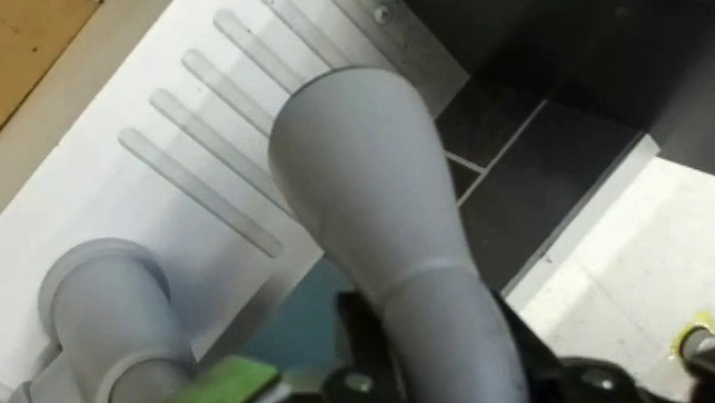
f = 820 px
**Need the farther of point 195,192 and point 479,367 from the camera.**
point 195,192

**Say the depth of point 270,88. (in millimeters) Just the number.**
320

**Say which is nearer to the lens: point 428,292 or point 18,292.**
point 428,292

